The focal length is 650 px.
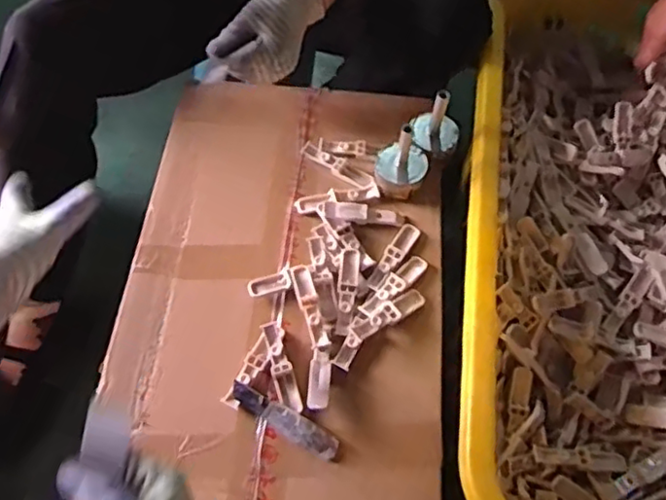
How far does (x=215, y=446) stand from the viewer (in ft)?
2.223

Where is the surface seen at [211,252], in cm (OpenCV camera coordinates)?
(-15.2, 0.3, 80.5)

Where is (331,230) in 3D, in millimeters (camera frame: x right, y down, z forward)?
(-3, -25, 815)

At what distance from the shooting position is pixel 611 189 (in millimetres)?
941

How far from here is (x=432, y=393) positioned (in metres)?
0.717

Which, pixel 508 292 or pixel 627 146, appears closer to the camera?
pixel 508 292

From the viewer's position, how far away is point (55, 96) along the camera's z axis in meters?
0.930

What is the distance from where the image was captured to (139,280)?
77.7cm

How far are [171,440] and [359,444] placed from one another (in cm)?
19.9

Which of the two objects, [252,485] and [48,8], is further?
[48,8]

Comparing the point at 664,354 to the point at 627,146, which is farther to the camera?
the point at 627,146

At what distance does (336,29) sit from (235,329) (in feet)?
3.314

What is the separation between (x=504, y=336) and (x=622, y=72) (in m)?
0.546

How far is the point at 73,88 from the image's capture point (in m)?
0.944

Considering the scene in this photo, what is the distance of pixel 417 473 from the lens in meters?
0.675

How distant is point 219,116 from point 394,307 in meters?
0.377

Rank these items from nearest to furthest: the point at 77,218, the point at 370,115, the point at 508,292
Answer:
the point at 77,218 < the point at 508,292 < the point at 370,115

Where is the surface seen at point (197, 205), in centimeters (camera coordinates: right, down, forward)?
(-17.7, -5.8, 83.9)

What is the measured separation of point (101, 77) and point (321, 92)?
0.340 metres

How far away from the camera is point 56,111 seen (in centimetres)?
93.9

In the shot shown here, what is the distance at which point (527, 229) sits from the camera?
862mm

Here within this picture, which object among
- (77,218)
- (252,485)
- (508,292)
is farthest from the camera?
(508,292)

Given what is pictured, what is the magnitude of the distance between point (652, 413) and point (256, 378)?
18.92 inches
